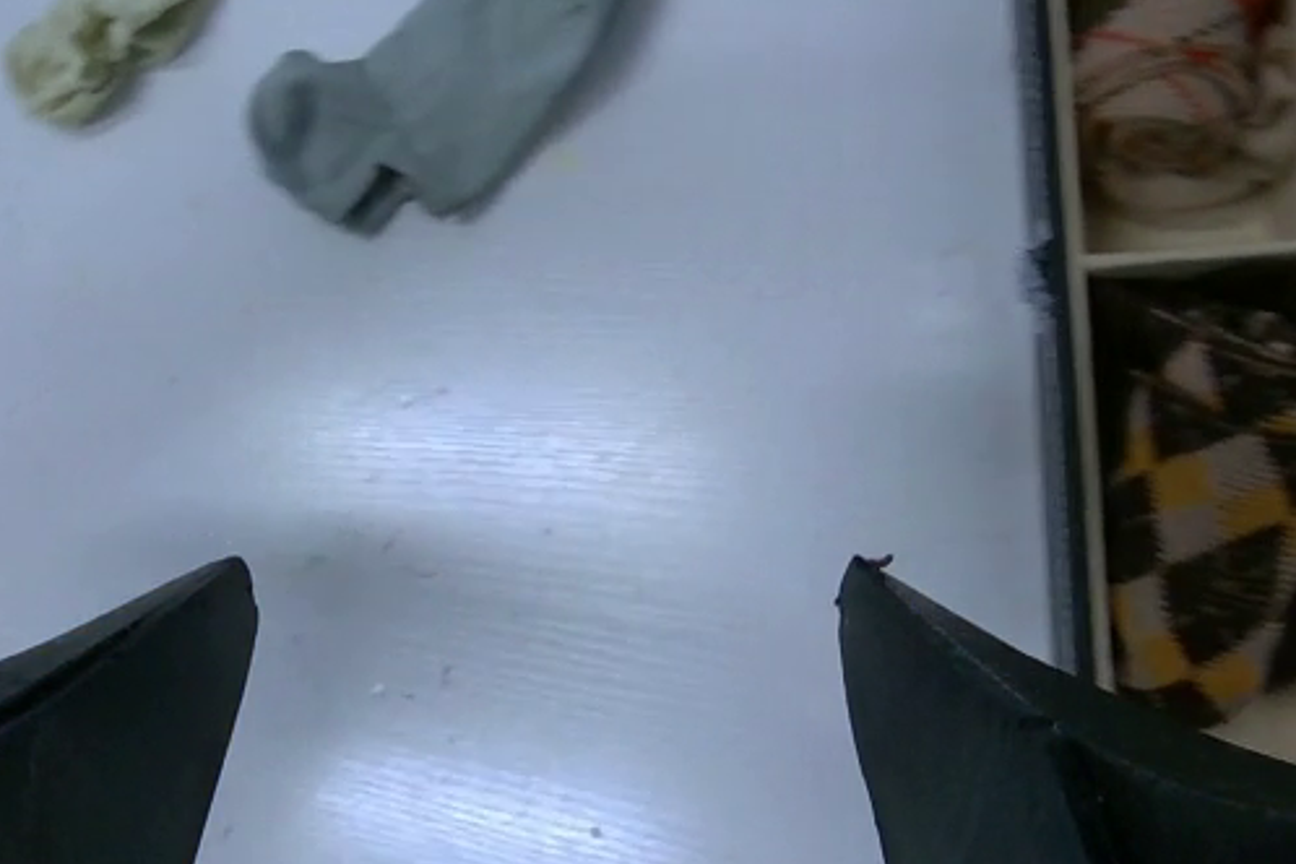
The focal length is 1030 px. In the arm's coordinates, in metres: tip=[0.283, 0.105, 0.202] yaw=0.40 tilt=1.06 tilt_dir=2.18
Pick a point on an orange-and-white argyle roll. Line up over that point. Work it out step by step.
Orange-and-white argyle roll: at (1169, 1)
Going straight down, the gripper lands at: (771, 603)
Error right in the image ~ 0.117 m
Error up in the image ~ 0.156 m
Image right, in the arm's axes = (cos(yaw), sin(yaw)) = (cos(0.40), sin(0.40)) = (0.921, 0.389)
Image up, in the arm's axes = (-sin(yaw), cos(yaw)) = (-0.389, 0.921)
Move = error right * image right + error up * image up = 0.117 * (0.921, 0.389) + 0.156 * (-0.389, 0.921) = (0.047, 0.189) m
Target = tip + move = (0.283, 0.105) + (0.047, 0.189) = (0.330, 0.294) m
Distance to move = sqrt(0.047**2 + 0.189**2) = 0.195 m
Already lined up (within 0.02 m)? 0.195 >= 0.02, so no
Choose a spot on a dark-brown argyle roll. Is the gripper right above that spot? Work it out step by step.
Dark-brown argyle roll: at (1237, 495)
Going straight down, the gripper lands at: (771, 603)
Error right in the image ~ 0.123 m
Error up in the image ~ 0.026 m
Image right, in the arm's axes = (cos(yaw), sin(yaw)) = (cos(0.40), sin(0.40)) = (0.921, 0.389)
Image up, in the arm's axes = (-sin(yaw), cos(yaw)) = (-0.389, 0.921)
Move = error right * image right + error up * image up = 0.123 * (0.921, 0.389) + 0.026 * (-0.389, 0.921) = (0.103, 0.072) m
Target = tip + move = (0.283, 0.105) + (0.103, 0.072) = (0.386, 0.177) m
Distance to move = sqrt(0.103**2 + 0.072**2) = 0.126 m
Lined up (within 0.02 m)? 0.126 >= 0.02, so no
